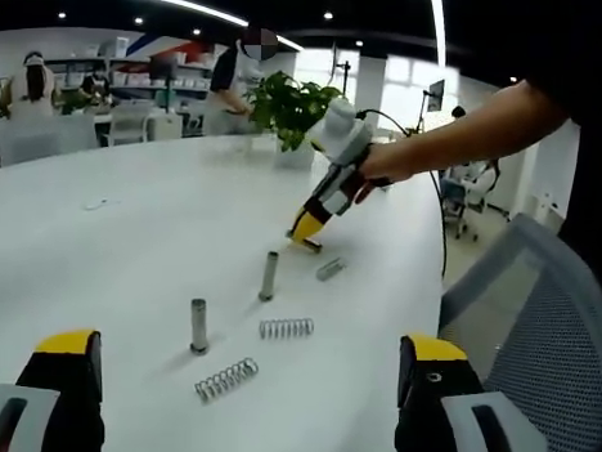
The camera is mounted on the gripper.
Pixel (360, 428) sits 6.5 inches from the camera.
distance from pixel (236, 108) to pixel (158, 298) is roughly 58.4 inches
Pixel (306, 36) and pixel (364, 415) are 245.0 inches apart.
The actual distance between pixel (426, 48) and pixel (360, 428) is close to 226.8 inches.
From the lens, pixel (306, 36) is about 189.4 inches away.
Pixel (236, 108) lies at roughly 58.7 inches from the camera.
